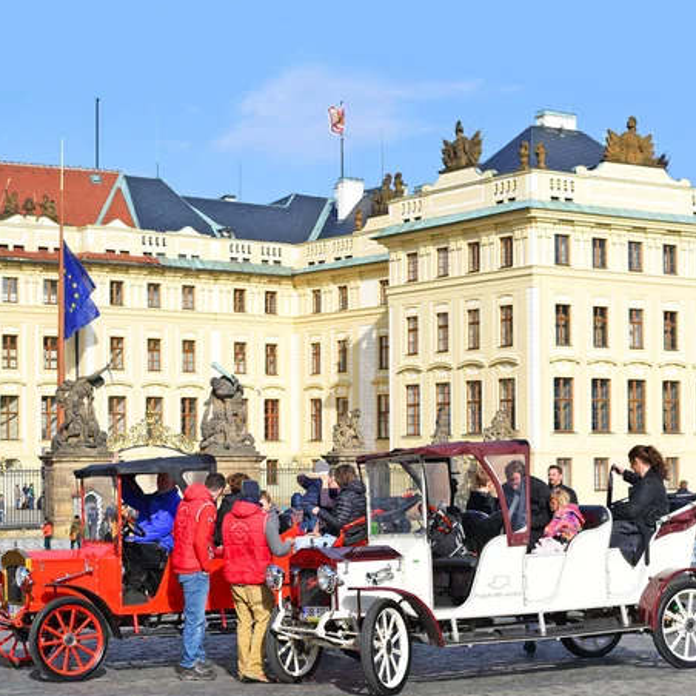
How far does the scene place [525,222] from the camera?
6018cm

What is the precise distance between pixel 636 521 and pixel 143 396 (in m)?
59.5

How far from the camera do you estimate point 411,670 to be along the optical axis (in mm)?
15303

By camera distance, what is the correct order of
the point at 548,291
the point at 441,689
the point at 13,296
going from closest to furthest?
the point at 441,689 < the point at 548,291 < the point at 13,296

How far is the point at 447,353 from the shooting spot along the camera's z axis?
64059mm

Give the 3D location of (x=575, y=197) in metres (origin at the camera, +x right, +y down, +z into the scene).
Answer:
(7.83, -5.18, 61.40)

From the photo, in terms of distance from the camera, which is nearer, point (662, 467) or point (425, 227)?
point (662, 467)

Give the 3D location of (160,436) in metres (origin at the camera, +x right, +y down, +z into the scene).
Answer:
(-7.25, 3.43, 68.76)

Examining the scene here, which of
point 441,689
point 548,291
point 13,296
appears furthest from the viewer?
point 13,296

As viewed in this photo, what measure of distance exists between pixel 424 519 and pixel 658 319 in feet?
162

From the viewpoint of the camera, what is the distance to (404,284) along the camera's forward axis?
218 feet

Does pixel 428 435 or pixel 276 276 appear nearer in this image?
pixel 428 435

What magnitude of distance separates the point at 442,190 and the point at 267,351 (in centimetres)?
1511

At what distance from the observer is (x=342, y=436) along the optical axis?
51.6 meters

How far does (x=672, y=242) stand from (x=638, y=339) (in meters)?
3.76

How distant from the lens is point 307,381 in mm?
76477

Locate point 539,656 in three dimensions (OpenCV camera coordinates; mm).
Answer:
(1772, 2855, 16438)

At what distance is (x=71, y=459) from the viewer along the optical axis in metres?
42.6

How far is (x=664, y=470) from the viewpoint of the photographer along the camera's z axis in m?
15.4

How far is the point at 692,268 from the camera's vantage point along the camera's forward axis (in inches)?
2508

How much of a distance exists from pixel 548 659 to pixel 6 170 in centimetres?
6473

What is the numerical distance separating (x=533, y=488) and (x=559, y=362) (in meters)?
45.9
